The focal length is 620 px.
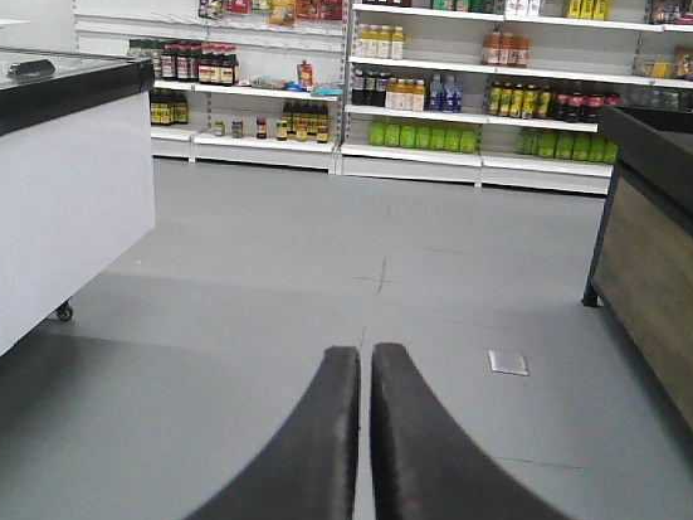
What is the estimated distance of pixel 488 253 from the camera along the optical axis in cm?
283.3

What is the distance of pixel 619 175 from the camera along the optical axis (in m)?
2.12

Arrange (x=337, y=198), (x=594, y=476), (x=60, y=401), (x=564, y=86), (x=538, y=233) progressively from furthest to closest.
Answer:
(x=564, y=86)
(x=337, y=198)
(x=538, y=233)
(x=60, y=401)
(x=594, y=476)

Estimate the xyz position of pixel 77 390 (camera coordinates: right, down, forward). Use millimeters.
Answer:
(-720, 349, 1718)

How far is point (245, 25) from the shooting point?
3988 millimetres

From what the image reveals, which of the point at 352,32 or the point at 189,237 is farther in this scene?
the point at 352,32

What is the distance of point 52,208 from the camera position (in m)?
1.38

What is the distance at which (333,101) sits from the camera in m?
4.06

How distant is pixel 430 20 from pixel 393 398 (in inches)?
162.26

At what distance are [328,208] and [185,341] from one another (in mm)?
1486

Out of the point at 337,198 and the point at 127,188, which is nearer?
the point at 127,188

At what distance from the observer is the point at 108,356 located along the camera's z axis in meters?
1.87

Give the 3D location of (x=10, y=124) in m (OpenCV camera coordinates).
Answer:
(-0.630, -0.256, 1.189)

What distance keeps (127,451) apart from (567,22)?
10.808ft

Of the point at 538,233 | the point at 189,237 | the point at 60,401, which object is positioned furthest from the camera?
the point at 538,233

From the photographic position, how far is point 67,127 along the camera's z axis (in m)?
1.40

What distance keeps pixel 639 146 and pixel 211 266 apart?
5.264ft

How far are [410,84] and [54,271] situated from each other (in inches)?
110.55

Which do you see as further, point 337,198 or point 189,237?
point 337,198

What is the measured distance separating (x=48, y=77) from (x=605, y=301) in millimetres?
1827

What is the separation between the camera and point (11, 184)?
123.3cm

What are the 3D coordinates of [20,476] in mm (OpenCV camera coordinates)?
(-714, 474, 1420)

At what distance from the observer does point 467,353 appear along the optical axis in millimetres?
2011
